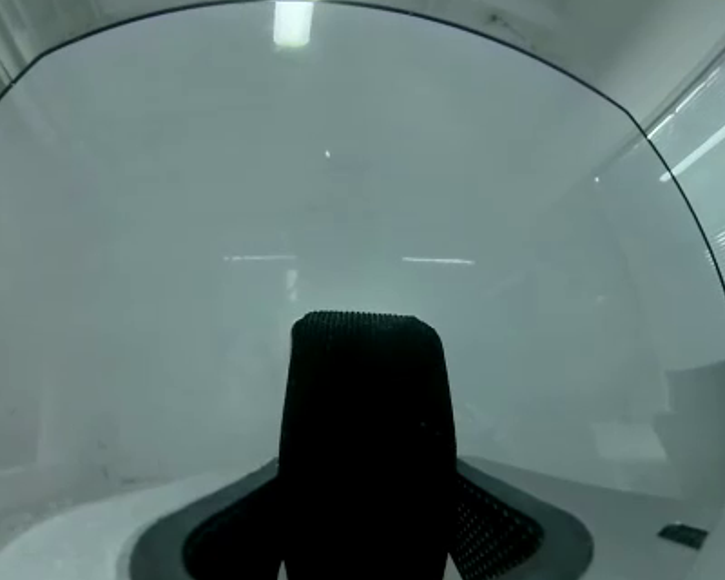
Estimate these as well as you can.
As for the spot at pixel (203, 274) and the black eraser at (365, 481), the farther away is the spot at pixel (203, 274).
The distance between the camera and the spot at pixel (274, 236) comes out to 12.4 cm.
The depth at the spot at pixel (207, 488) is 8.6 cm.
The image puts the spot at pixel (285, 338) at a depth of 10.7 cm.
